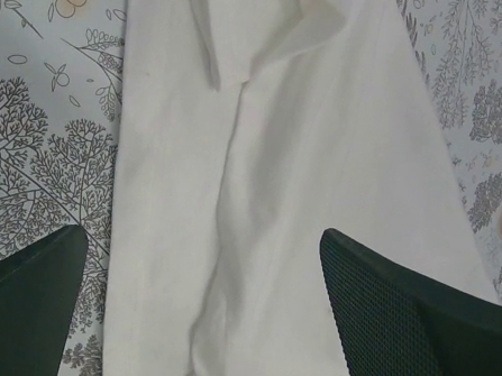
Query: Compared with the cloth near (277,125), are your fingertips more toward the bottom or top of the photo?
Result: bottom
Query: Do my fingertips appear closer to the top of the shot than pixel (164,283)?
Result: yes
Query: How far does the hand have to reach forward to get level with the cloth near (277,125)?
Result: 11.3 centimeters
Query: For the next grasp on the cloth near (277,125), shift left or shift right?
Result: right
